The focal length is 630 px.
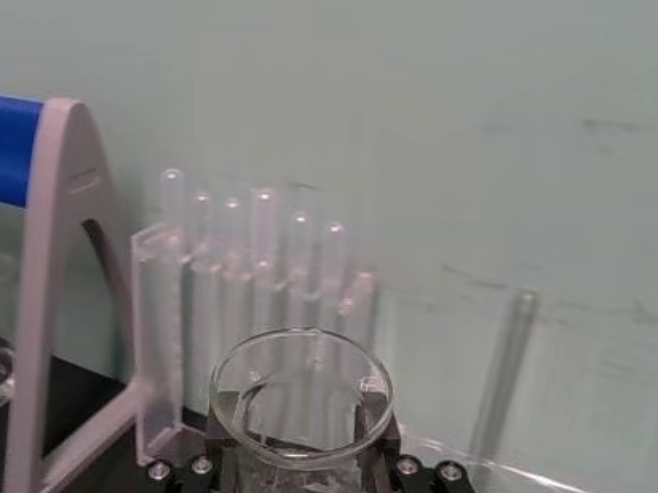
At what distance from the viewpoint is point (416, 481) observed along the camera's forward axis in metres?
0.14

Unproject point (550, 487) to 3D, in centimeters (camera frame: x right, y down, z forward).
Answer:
(14.0, 15.4, 42.2)

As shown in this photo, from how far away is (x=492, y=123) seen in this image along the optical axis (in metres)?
0.36

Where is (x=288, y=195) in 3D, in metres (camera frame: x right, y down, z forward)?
(-0.029, -0.035, 0.432)

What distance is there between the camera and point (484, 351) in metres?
0.41

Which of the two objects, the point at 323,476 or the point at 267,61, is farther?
the point at 267,61

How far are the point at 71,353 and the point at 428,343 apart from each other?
34.5 cm

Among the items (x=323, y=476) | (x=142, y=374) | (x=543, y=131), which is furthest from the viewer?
(x=142, y=374)

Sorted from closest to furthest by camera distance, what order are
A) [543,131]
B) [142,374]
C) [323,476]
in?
[323,476] → [543,131] → [142,374]

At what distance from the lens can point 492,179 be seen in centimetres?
37.5

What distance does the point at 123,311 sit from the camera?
484 millimetres

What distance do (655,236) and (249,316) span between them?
10.64 inches

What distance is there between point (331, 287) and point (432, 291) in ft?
0.24

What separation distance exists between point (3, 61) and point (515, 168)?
0.41 metres

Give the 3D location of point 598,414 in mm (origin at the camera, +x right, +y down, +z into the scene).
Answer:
(162, 101, 400)

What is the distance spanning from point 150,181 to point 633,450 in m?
0.37

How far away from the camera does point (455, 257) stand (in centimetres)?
40.1

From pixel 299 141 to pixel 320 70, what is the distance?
0.05 metres

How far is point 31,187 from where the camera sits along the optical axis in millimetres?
374

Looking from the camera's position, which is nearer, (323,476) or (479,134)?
(323,476)

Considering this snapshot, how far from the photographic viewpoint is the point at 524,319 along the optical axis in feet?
1.30

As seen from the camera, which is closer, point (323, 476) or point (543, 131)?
point (323, 476)

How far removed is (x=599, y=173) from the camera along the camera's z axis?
1.153 ft
